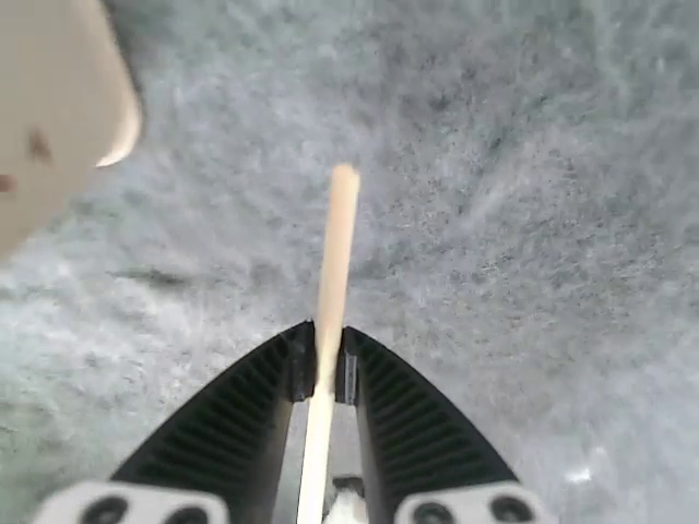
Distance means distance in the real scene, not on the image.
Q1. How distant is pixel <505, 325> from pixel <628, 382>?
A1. 66 mm

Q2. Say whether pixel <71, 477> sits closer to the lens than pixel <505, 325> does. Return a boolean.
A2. False

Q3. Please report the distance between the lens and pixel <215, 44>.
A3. 142 mm

